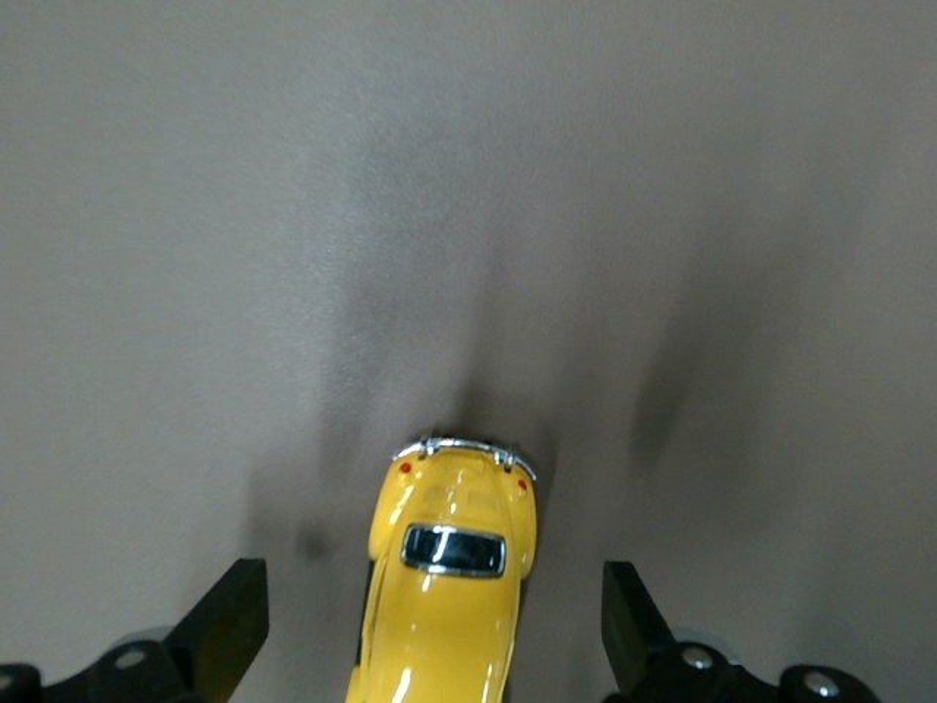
> Where is the car located at 454,526 left-right relative to the gripper fingers, and how far (inches)?
0.2 right
> What's the depth of the car located at 454,526 in this frame (inches)? Leave out the unit.
5.6
> To point my fingers straight at the car located at 454,526, up or down in my image?
up
